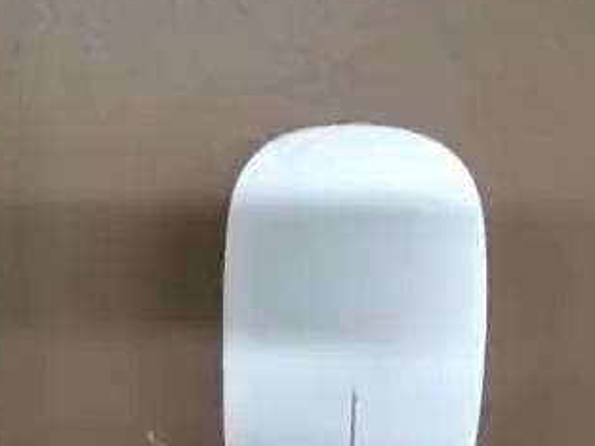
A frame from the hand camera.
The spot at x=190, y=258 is 0.0 centimeters above the tabletop.
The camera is 17.4 centimeters above the tabletop.
